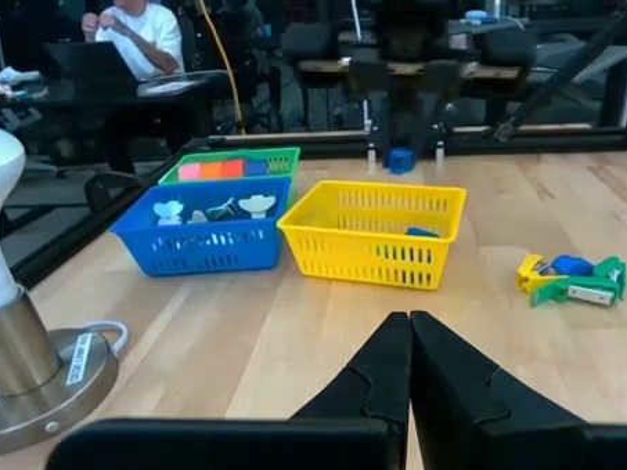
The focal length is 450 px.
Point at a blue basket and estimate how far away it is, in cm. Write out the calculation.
Location: (235, 243)
Opposite edges: (117, 233), (275, 222)
Span in pixels = sqrt((275 - 117)**2 + (233 - 222)**2) = 158 px
Real span ~ 14.0 cm
Depth = focal length * real span / span in pixels = 450 * 14.0 / 158 = 39.9 cm
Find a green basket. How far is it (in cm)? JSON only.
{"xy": [281, 158], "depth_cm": 58.4}
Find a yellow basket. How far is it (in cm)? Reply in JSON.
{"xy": [364, 220], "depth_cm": 48.1}
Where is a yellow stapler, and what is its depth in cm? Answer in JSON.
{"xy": [533, 281], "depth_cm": 36.4}
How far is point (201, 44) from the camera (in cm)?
241.3
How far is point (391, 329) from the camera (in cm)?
9.3
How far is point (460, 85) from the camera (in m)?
0.35
